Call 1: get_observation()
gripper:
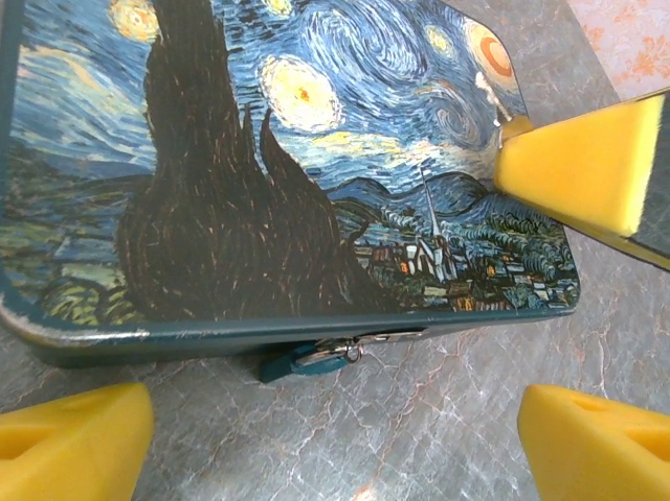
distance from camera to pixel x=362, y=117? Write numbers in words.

five inches

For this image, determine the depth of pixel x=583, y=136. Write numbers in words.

four inches

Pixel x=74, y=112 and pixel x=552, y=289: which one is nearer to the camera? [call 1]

pixel x=74, y=112

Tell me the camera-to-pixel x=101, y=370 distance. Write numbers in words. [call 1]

five inches

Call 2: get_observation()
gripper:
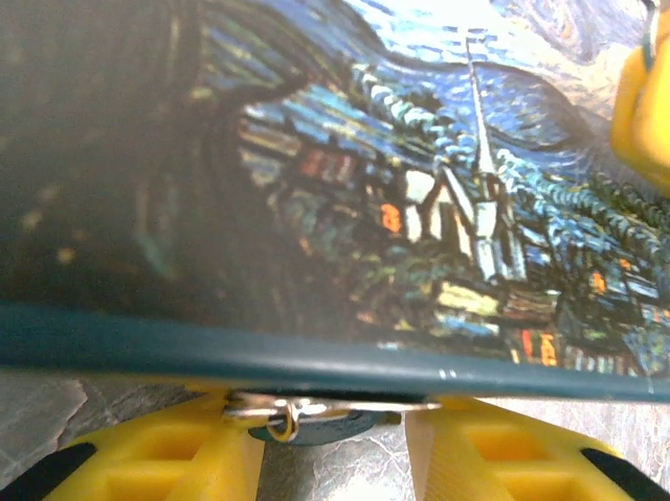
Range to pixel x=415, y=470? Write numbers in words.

three inches

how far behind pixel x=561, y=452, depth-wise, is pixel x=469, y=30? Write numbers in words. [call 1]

four inches

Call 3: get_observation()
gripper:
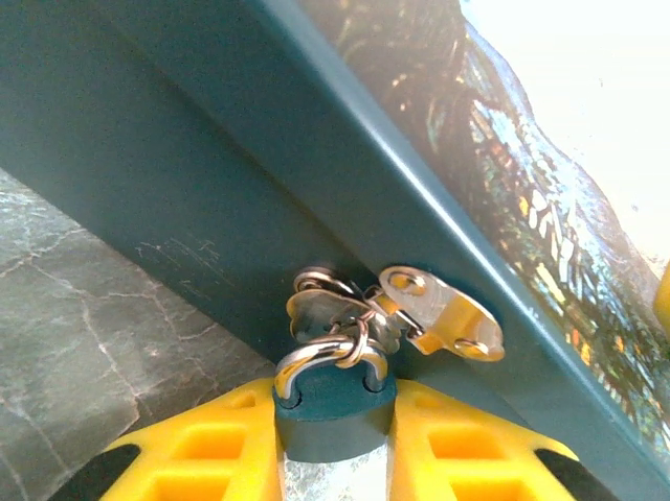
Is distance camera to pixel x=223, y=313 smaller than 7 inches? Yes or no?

yes

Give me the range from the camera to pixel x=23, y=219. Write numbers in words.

three inches

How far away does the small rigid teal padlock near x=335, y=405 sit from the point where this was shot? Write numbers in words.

three inches

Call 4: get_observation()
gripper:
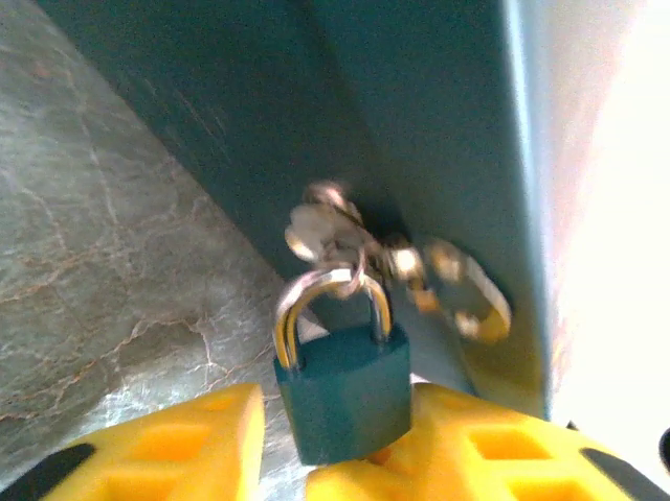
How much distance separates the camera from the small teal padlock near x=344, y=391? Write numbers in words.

three inches

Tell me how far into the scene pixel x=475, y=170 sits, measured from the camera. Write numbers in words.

two inches

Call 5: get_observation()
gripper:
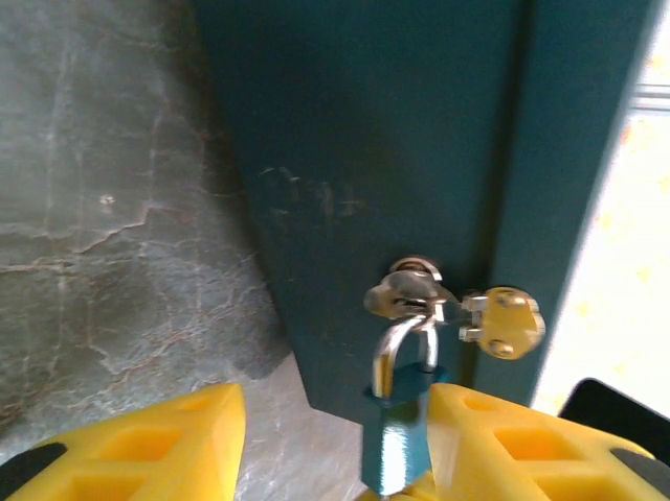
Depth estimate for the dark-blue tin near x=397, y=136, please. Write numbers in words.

three inches

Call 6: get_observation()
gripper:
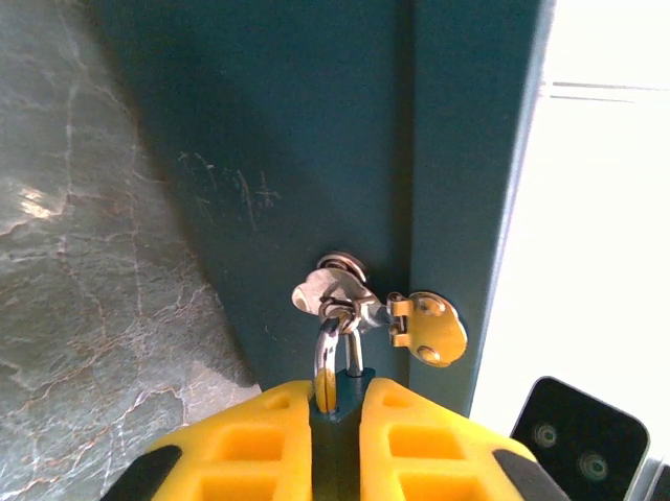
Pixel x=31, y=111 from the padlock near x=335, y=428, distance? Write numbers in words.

three inches

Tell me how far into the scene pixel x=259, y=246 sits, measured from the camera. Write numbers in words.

four inches

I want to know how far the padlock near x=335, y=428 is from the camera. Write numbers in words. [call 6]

three inches

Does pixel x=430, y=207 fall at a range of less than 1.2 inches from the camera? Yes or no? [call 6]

no

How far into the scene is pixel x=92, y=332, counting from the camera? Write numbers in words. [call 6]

four inches

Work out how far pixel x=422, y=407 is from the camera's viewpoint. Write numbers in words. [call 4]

three inches

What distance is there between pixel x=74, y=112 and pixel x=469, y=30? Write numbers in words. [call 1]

six inches

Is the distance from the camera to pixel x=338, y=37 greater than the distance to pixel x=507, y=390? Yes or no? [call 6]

no

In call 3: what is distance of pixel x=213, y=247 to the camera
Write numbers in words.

three inches

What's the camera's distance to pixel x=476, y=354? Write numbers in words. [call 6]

three inches

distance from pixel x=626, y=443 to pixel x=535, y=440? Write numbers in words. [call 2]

six inches

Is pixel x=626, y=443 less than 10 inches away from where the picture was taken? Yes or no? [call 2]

yes

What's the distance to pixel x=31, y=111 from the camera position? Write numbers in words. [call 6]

three inches

